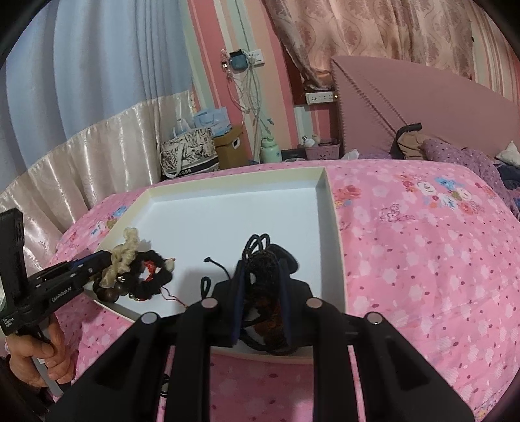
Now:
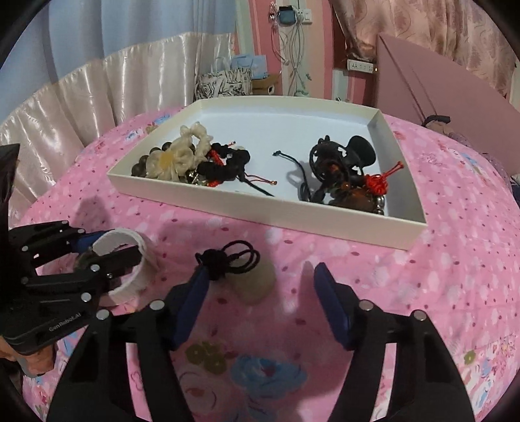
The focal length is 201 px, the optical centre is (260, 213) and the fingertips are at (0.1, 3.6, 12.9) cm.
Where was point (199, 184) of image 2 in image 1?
[133, 299]
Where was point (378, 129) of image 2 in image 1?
[326, 190]
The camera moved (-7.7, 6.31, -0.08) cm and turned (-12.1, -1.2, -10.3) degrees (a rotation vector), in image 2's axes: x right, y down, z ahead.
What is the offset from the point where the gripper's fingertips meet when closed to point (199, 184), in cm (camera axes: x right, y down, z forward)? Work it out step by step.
Same point in image 1: (133, 299)
Lens distortion: too large to triangulate
Depth: about 19.0 cm
Right of the camera: about -6.0 cm
Down from the camera: about -2.9 cm
From the fingertips = (right, down, depth) - fingertips = (-6.0, -2.9, 19.0) - (0.1, 3.6, 12.9) = (-6.1, -6.5, 6.1) cm
Would the fingertips close on that exact spot? no
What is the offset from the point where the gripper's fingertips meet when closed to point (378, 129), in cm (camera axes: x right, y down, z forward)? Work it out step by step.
Same point in image 1: (326, 190)
Lens distortion: too large to triangulate
Depth: about 24.1 cm
Right of the camera: about 17.5 cm
Down from the camera: about -12.6 cm
From the fingertips = (right, down, depth) - fingertips = (17.5, -12.6, 24.1) - (0.1, 3.6, 12.9) = (17.4, -16.2, 11.2) cm
Would the fingertips close on that exact spot? no
